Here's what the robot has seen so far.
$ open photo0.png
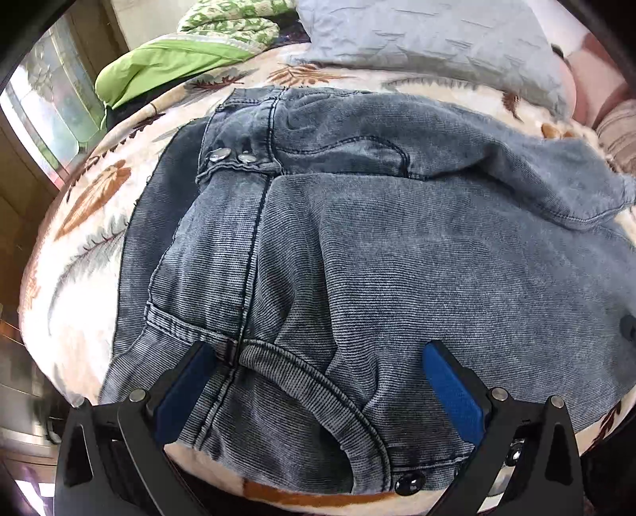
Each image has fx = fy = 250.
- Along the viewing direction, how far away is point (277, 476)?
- roughly 8.1 centimetres
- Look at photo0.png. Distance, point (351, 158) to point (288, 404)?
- roughly 15.1 centimetres
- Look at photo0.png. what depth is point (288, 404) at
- roughly 9.2 centimetres
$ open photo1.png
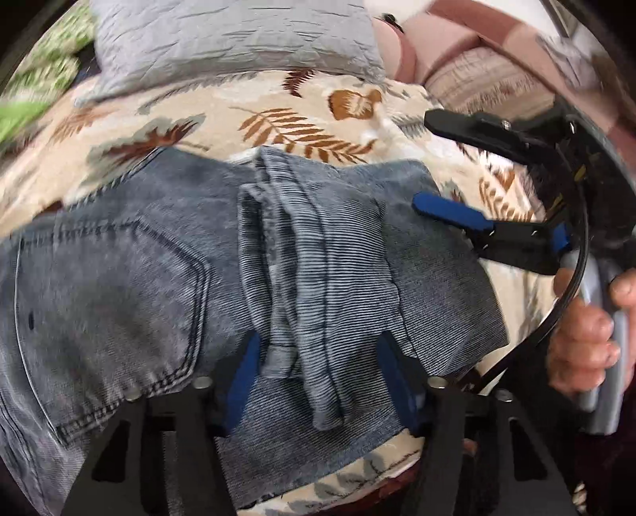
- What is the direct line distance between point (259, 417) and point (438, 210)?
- roughly 17.0 centimetres
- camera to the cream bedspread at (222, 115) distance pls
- roughly 23.8 centimetres
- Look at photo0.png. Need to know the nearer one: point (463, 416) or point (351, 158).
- point (463, 416)
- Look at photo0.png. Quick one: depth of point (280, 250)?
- roughly 11.7 centimetres
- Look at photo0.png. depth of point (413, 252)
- roughly 11.4 centimetres
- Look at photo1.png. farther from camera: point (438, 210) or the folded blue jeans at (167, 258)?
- point (438, 210)
